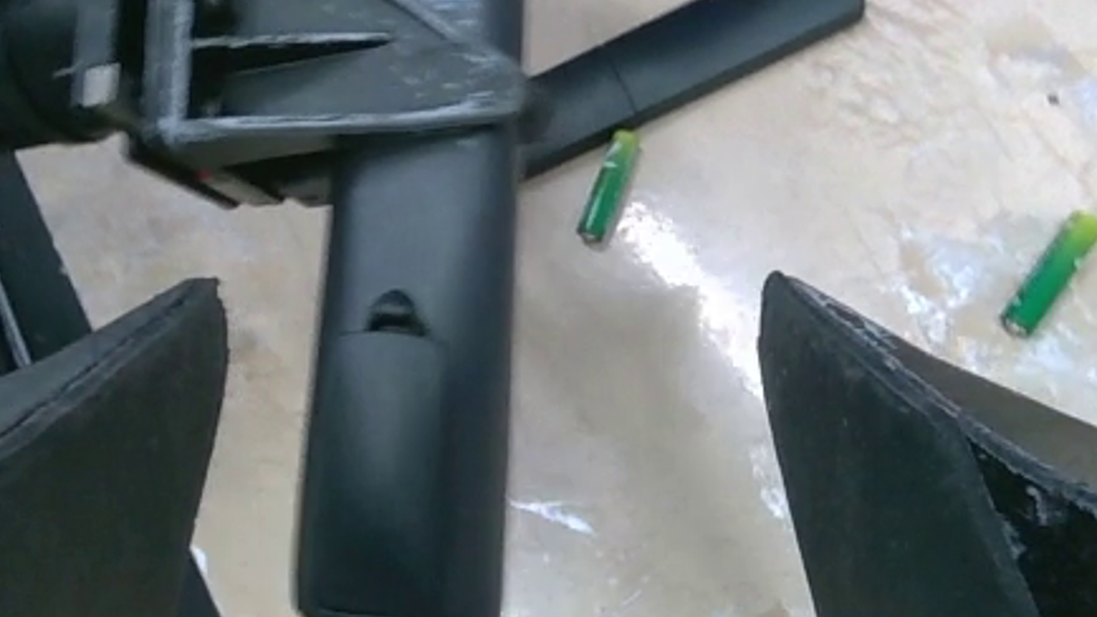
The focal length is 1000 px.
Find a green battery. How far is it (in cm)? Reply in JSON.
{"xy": [1072, 241], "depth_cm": 30.5}
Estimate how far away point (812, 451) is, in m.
0.122
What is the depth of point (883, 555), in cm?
10.0
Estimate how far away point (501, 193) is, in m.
0.228
